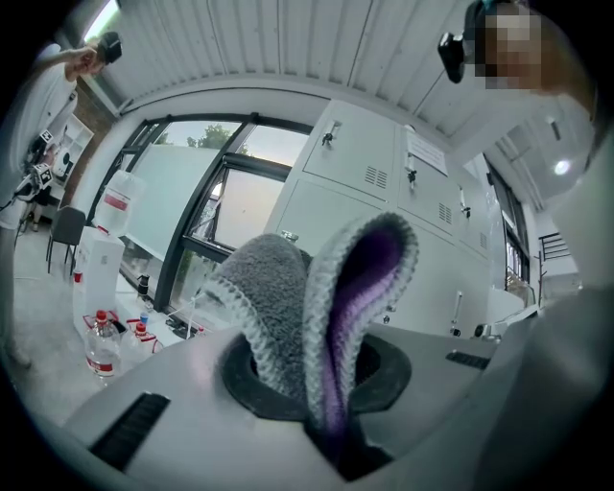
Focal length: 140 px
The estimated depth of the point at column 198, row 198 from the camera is 103.9 centimeters.
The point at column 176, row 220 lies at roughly 106.8 centimeters from the camera.
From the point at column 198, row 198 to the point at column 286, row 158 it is 90.4 centimeters.
